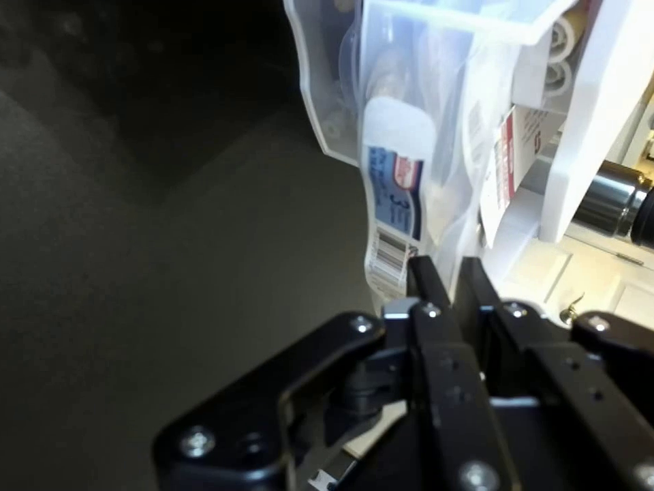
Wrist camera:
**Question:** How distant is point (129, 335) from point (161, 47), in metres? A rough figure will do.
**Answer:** About 0.16 m, straight-line.

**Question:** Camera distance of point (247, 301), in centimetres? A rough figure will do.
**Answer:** Point (247, 301) sits about 37 cm away.

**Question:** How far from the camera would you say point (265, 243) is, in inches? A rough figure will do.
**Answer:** 14 in or so.

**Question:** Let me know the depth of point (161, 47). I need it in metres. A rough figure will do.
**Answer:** It's about 0.23 m away.

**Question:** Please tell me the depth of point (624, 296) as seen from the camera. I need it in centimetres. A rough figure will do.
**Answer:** Around 211 cm.

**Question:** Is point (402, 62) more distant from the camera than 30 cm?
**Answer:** no

